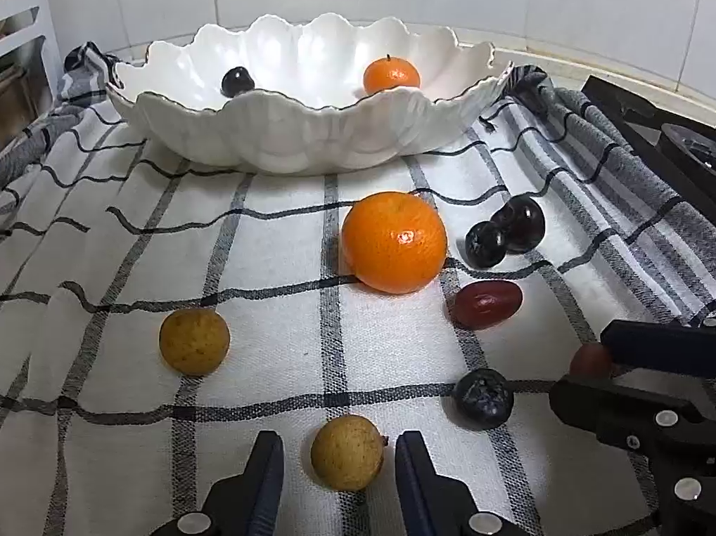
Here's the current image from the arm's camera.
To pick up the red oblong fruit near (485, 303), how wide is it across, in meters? Roughly 0.019 m
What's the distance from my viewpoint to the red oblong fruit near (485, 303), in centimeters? Roughly 16.6 cm
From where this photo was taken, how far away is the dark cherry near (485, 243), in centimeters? Roughly 18.8 cm
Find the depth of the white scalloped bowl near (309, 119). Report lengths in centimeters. Roughly 18.1 cm
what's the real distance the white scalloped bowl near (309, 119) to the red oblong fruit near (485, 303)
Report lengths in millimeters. Roughly 113 mm
